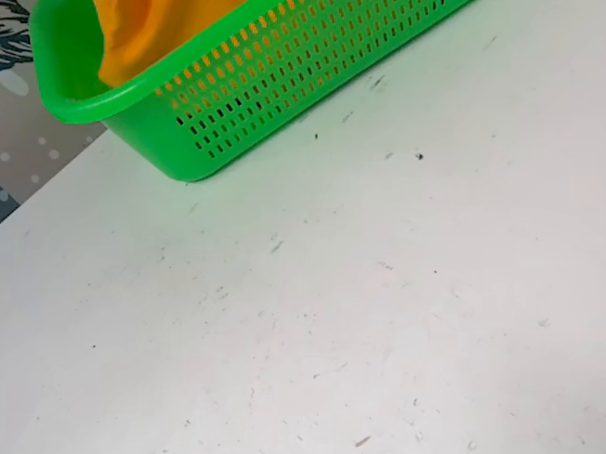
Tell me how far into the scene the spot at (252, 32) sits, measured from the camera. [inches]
Looks like 17.7in.
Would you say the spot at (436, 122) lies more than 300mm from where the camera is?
Yes.
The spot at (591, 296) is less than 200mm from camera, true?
No.
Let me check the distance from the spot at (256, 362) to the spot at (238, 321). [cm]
I get 3.7cm.
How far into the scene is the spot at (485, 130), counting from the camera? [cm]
I'd say 40.8cm.
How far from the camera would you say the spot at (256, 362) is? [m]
I'd estimate 0.367m.
